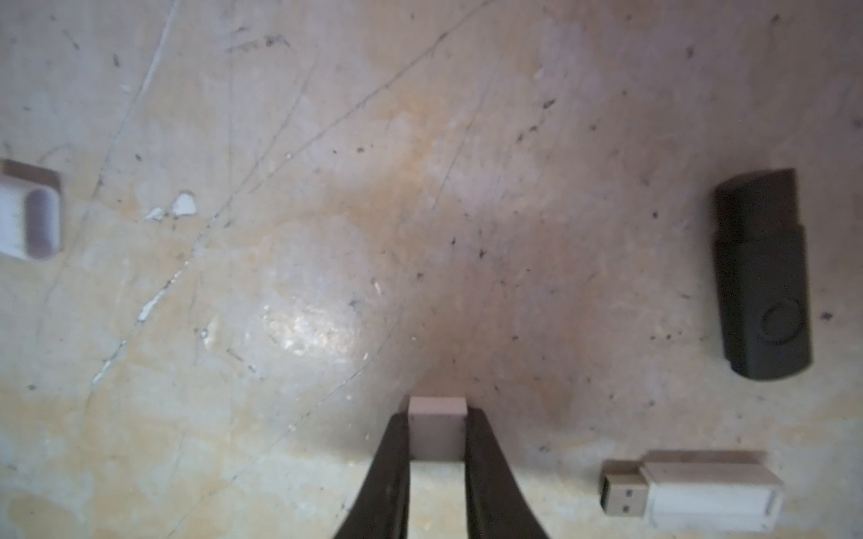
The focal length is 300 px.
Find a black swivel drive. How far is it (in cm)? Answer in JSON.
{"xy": [760, 275], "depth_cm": 8.0}
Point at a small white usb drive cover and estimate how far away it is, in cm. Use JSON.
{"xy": [438, 431], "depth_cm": 9.1}
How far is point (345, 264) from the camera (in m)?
0.09
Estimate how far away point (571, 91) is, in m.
0.08
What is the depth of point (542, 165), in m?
0.08
